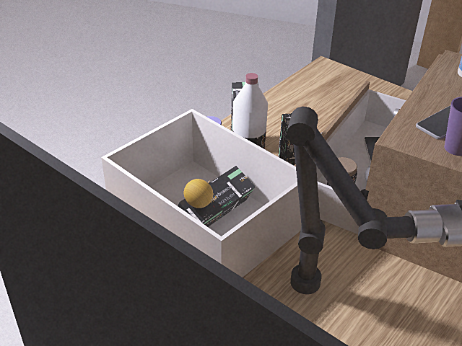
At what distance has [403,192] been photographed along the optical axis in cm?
136.1

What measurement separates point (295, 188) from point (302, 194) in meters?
0.192

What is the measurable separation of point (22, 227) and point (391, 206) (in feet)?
2.622

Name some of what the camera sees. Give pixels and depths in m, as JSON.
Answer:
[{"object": "phone", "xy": [435, 124], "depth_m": 1.378}]

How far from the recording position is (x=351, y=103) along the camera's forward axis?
1.738 metres

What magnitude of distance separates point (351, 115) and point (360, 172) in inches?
6.69

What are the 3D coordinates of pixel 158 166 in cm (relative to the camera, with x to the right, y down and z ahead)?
(-19.3, -1.8, 163.7)

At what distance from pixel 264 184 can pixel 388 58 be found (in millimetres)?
1747

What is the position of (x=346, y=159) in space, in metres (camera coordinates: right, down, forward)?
(0.291, -0.034, 1.548)

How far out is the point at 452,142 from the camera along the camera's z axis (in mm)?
1287

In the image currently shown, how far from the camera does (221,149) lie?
5.326ft

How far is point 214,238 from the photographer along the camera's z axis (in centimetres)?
128.2

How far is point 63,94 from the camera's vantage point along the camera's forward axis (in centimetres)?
323.2

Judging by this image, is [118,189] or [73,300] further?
[118,189]

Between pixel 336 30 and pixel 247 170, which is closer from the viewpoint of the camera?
pixel 247 170

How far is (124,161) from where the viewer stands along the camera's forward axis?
1529mm

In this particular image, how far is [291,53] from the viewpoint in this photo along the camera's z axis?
142.95 inches

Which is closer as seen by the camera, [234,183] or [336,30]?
[234,183]
